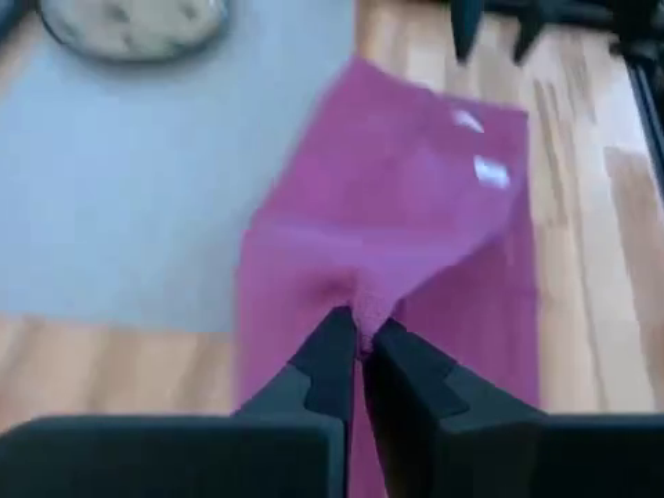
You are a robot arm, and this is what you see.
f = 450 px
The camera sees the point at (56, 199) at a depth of 39cm.
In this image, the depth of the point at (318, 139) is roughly 45cm.
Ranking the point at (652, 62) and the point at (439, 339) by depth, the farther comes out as the point at (652, 62).
